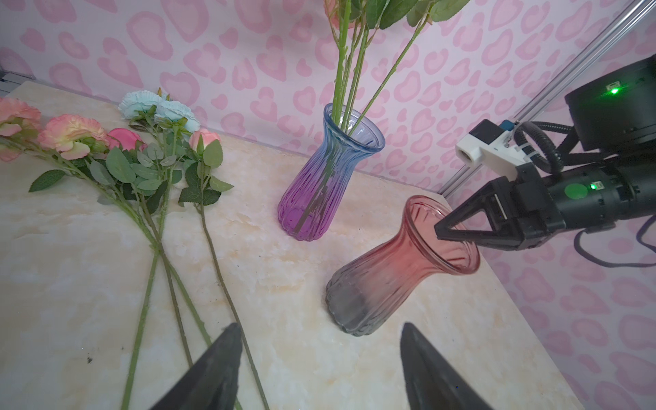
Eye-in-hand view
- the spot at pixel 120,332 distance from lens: 25.4 centimetres
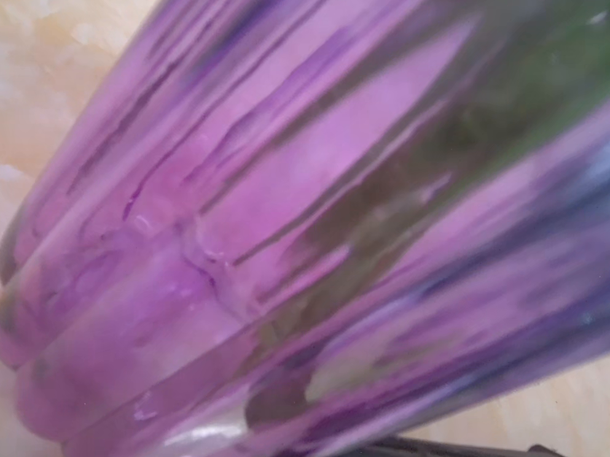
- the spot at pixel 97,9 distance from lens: 18.9 centimetres
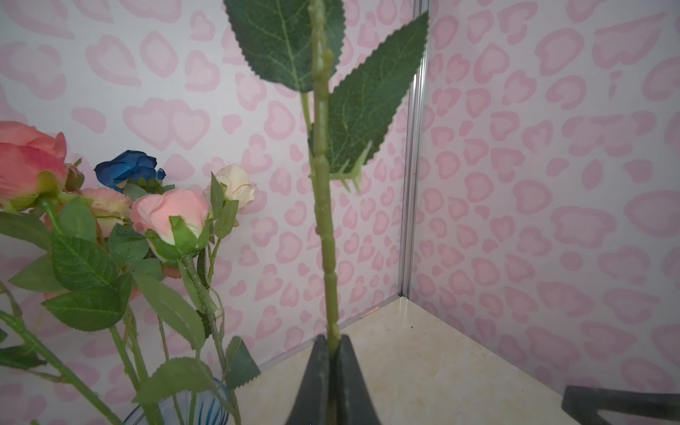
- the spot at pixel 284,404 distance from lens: 46.5 centimetres
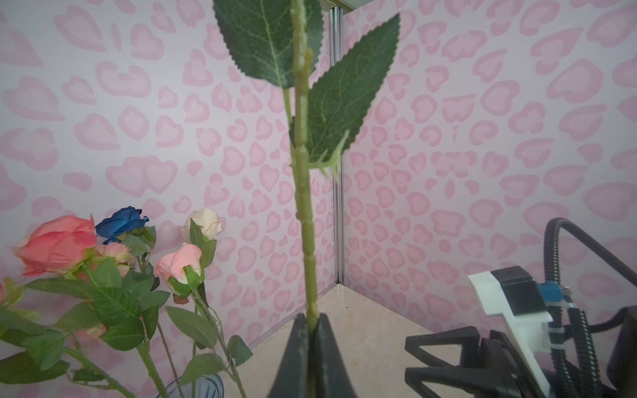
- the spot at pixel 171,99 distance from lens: 48.5 centimetres
